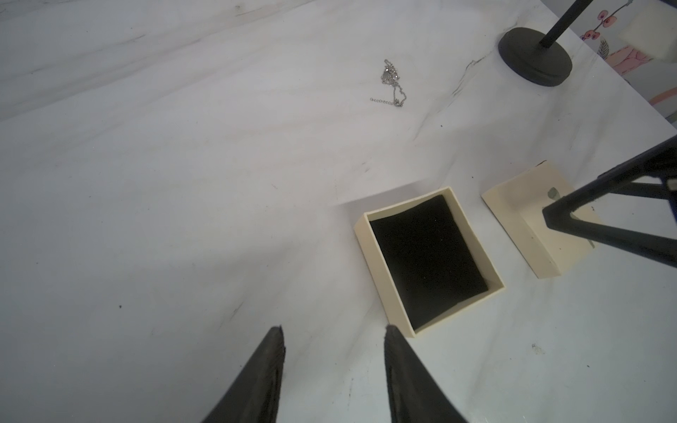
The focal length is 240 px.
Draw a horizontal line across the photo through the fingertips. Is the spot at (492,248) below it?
no
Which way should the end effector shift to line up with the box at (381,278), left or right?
right
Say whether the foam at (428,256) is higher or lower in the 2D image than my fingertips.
higher
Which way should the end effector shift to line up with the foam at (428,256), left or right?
right
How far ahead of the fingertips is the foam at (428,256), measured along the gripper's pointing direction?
3.7 inches
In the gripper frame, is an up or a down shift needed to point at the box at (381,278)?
down
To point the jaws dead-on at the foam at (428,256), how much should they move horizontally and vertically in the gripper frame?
3.0 inches right and 1.3 inches down
